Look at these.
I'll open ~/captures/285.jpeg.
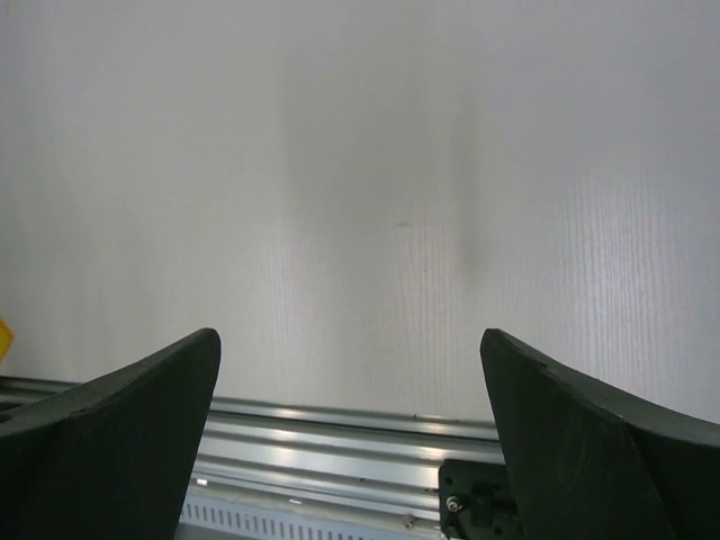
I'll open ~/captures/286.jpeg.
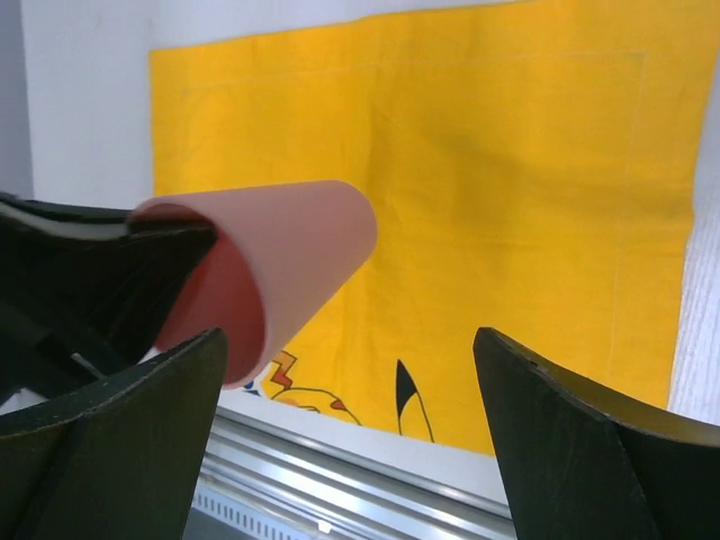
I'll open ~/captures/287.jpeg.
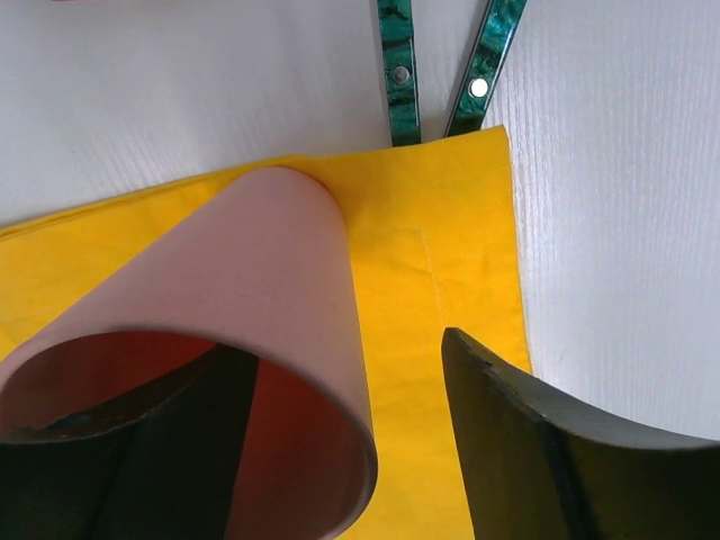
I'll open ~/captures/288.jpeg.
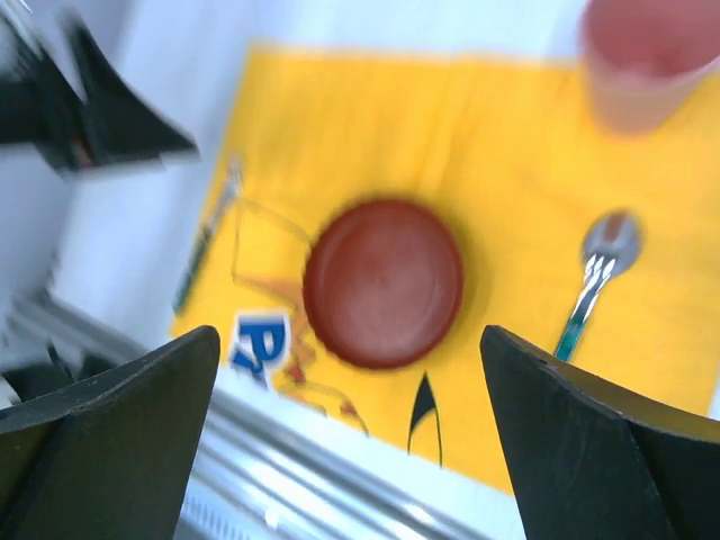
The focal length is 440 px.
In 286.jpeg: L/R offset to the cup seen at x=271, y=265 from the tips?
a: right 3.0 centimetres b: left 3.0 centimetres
b
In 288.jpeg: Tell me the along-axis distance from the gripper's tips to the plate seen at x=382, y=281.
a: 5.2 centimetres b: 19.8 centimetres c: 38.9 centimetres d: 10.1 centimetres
b
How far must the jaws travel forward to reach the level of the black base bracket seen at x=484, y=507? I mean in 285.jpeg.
0.9 centimetres
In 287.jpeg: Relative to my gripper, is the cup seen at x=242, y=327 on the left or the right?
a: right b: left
b
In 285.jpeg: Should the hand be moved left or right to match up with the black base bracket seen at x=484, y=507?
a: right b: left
a
